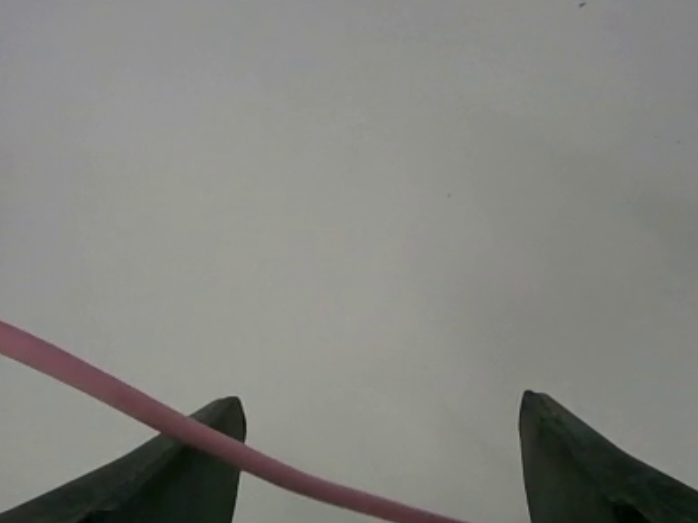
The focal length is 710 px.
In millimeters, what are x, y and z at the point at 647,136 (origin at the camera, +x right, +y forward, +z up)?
(103, 240, 43)

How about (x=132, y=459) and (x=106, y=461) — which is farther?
(x=106, y=461)

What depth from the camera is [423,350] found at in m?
0.252

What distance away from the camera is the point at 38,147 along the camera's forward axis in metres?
0.404

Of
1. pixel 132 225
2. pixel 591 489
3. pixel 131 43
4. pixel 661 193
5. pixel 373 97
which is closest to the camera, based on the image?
pixel 591 489

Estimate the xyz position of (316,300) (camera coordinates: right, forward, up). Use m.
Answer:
(-0.012, 0.282, -0.016)

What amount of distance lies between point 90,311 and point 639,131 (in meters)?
0.253

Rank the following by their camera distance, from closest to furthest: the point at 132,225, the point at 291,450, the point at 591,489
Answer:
the point at 591,489 < the point at 291,450 < the point at 132,225

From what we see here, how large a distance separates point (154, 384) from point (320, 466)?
3.65 inches

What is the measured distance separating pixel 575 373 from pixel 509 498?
0.046 m

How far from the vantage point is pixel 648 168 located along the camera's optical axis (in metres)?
0.236

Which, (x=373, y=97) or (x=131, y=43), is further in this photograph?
(x=131, y=43)

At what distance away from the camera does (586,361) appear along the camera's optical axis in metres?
0.223

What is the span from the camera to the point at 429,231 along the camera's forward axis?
0.881ft

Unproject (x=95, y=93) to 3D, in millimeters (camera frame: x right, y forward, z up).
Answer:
(-135, 395, 89)

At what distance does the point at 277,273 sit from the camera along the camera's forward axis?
296 millimetres

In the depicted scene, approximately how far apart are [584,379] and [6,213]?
32.0cm

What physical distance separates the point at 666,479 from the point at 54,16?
1.455ft

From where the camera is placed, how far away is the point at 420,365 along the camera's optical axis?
25.1 centimetres

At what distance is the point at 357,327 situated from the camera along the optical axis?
0.269m

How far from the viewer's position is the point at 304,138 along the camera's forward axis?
314mm

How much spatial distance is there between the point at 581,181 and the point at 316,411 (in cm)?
12.8

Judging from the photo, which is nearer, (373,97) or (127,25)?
(373,97)
